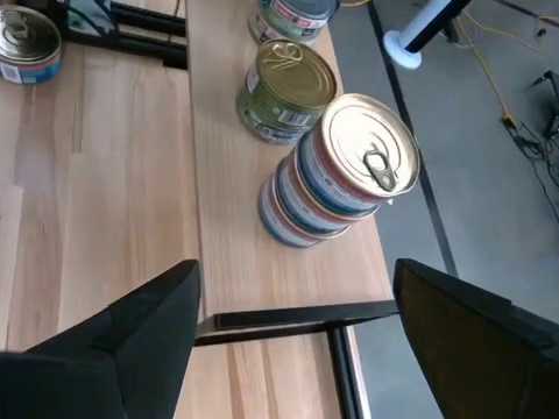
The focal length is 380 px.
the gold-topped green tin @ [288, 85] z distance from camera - 14.0in
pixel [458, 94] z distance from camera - 100.7in
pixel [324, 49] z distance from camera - 19.6in
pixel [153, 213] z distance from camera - 18.3in
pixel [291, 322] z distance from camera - 11.8in
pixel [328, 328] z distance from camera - 19.7in
